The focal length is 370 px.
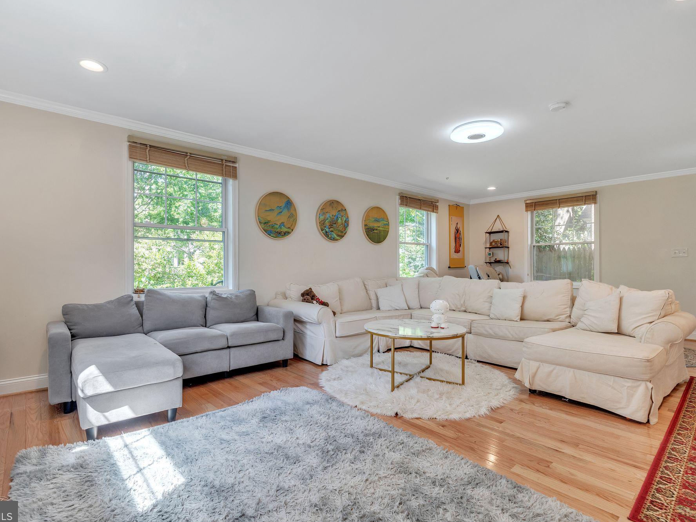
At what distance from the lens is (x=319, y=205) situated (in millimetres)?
5016

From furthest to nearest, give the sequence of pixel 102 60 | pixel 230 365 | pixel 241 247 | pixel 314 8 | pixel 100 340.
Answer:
pixel 241 247 > pixel 230 365 > pixel 100 340 > pixel 102 60 > pixel 314 8

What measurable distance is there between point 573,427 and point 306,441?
182 cm

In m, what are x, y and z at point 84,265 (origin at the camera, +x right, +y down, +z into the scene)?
(-2.35, 0.04, 3.16)

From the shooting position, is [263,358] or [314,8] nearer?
[314,8]

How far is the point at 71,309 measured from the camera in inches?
113

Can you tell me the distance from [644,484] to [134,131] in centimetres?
451

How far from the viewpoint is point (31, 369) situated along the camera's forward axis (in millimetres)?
2932

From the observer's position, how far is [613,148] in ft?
14.0

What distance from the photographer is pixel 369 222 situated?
5721mm

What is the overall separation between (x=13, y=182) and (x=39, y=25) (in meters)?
1.47

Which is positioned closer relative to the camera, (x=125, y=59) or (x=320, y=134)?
(x=125, y=59)

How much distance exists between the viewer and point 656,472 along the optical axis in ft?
6.61

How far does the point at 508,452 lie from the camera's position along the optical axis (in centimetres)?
218

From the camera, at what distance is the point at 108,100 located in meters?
2.93

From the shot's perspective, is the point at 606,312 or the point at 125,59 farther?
the point at 606,312

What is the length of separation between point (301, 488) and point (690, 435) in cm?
253

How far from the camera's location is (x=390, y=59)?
241cm

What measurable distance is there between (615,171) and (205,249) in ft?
18.3

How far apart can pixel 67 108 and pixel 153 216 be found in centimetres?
112

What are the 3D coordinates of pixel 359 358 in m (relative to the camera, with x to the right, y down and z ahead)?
(0.12, 1.09, 4.10)

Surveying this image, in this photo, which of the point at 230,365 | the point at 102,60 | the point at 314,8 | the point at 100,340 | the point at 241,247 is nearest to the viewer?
the point at 314,8

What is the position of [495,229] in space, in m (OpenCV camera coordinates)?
(2.84, -0.61, 7.23)
